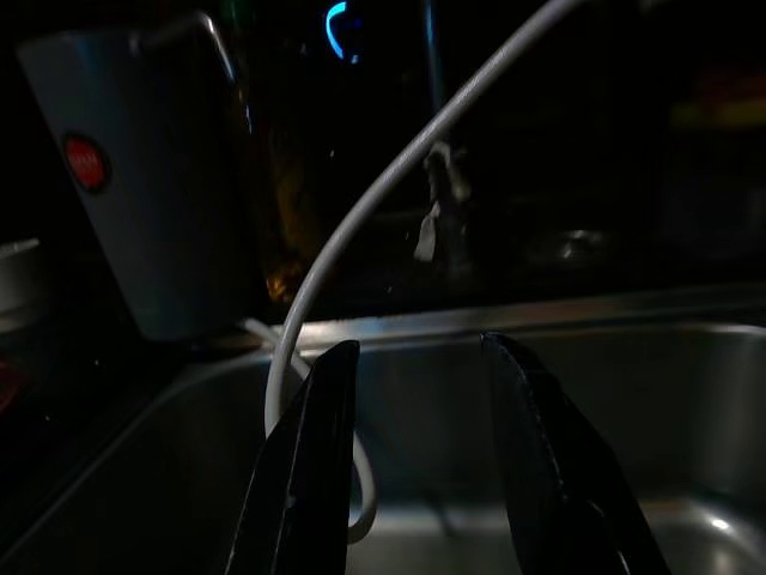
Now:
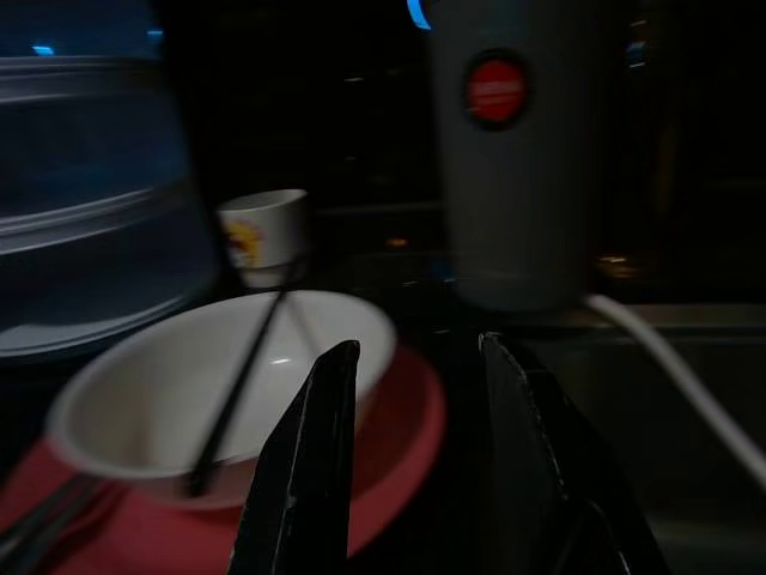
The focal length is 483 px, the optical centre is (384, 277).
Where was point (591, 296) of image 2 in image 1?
[245, 320]
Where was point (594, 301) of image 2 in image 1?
[247, 324]
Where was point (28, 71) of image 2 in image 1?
out of view
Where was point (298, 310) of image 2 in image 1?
out of view
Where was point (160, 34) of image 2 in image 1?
out of view
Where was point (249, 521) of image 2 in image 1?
on the gripper
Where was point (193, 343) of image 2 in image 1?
out of view
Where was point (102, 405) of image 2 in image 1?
out of view
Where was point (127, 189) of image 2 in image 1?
out of view
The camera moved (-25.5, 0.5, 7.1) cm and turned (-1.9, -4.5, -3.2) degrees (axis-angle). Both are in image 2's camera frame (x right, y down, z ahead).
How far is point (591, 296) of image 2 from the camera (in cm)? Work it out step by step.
Same point in image 1: (245, 320)
Lens distortion: small
Without the rotation = (245, 320) rotated by (1.9, 4.5, 3.2) degrees = (284, 297)
Parallax in x = 284 - 591 = -307 px
Pixels from centre = 284 - 384 = -100 px
Depth = (focal length * move right - pixels from centre * move ahead) / parallax = (483 * (-25.5) - (-100) * 7.1) / (-307) = (-12316.5 - (-710)) / (-307) = -11606.5 / (-307) = 37.8 cm
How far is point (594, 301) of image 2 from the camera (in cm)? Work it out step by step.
Same point in image 1: (247, 324)
Lens distortion: small
Without the rotation = (247, 324) rotated by (1.9, 4.5, 3.2) degrees = (286, 301)
Parallax in x = 286 - 594 = -308 px
Pixels from centre = 286 - 384 = -98 px
Depth = (focal length * move right - pixels from centre * move ahead) / parallax = (483 * (-25.5) - (-98) * 7.1) / (-308) = (-12316.5 - (-695.8)) / (-308) = -11620.7 / (-308) = 37.7 cm
